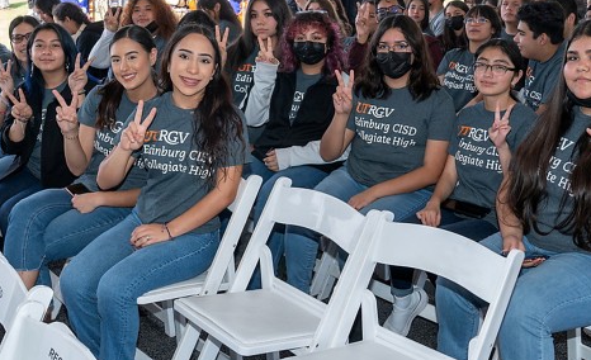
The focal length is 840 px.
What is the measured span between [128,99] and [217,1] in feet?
6.85

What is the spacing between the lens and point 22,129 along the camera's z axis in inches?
151

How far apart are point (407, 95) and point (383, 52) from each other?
0.68ft

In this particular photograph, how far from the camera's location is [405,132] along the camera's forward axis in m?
3.48

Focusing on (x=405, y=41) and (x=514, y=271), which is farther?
(x=405, y=41)

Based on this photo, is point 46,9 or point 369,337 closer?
point 369,337

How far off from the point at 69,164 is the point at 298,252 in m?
1.03

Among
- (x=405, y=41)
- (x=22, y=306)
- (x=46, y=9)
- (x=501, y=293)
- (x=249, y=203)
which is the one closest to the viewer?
(x=22, y=306)

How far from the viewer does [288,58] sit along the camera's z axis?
12.9 feet

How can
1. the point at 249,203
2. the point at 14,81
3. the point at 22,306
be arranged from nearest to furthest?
the point at 22,306 → the point at 249,203 → the point at 14,81

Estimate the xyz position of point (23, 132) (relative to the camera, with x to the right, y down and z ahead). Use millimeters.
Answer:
(-1243, -217, 3827)

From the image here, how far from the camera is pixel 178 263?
9.52ft

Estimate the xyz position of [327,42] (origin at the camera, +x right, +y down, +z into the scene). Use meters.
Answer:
(0.15, -0.63, 3.86)

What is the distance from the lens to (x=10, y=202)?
3.65 metres

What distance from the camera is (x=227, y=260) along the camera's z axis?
2.92 metres

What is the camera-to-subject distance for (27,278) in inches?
130

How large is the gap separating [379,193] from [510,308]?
110 centimetres

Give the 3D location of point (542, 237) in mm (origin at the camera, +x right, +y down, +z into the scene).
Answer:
(791, 185, 2712)

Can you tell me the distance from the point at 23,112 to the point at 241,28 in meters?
1.61

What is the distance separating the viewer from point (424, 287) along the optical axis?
12.8ft

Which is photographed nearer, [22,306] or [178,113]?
[22,306]

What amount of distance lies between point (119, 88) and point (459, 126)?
1.40 m

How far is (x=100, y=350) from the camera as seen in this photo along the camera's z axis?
284cm
